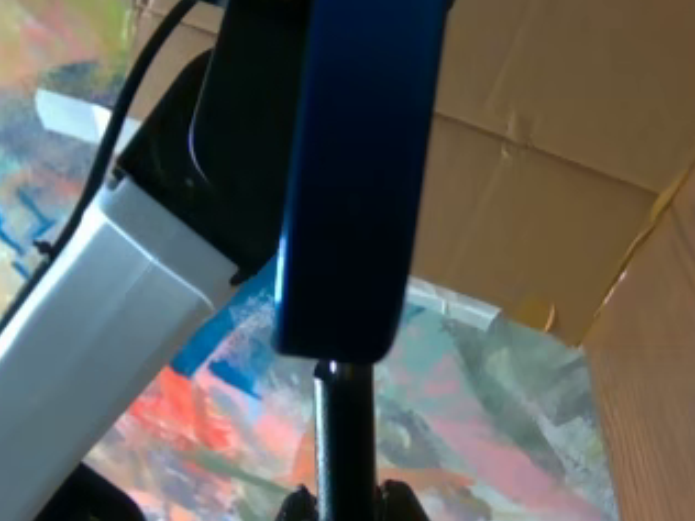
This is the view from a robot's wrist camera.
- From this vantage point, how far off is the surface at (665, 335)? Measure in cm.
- 66.6 cm
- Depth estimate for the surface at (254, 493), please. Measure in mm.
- 1102 mm
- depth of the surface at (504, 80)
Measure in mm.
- 721 mm
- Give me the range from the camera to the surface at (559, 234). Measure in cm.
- 79.0 cm
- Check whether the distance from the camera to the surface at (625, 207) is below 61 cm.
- No
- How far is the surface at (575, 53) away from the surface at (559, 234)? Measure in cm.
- 19.4 cm
